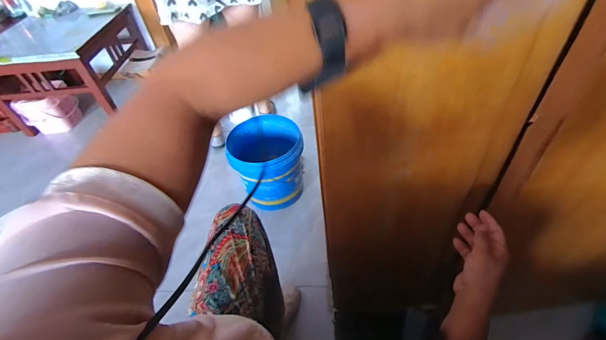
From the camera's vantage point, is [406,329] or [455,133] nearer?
[406,329]

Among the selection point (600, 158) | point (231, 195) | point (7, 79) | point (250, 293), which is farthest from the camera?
point (7, 79)

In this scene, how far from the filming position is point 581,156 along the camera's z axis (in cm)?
41.7

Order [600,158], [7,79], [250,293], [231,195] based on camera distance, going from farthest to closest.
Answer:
[7,79] → [231,195] → [250,293] → [600,158]

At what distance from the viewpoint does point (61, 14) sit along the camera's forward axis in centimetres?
186.6

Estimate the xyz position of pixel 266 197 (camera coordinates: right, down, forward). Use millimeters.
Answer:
(-133, 100, 1114)

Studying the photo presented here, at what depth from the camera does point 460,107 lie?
39.3cm

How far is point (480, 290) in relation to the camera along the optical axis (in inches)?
14.58

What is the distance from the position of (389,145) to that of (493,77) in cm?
14.6

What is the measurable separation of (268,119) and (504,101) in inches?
36.17

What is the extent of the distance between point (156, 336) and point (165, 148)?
0.123 metres

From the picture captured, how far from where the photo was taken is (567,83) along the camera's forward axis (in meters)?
0.349

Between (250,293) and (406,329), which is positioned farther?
(250,293)

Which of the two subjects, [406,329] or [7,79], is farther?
[7,79]

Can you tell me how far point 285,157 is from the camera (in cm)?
103.1

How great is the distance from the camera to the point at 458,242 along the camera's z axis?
1.540ft

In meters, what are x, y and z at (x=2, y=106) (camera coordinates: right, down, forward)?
(-1.466, -0.312, 1.510)

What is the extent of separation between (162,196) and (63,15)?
2353 millimetres

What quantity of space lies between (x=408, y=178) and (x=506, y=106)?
6.46 inches

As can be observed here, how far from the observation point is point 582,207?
1.633 feet

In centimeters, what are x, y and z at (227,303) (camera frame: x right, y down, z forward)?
(-13.0, 23.2, 53.8)

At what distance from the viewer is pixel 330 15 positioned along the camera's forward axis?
251 millimetres

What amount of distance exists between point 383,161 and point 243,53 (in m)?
0.285
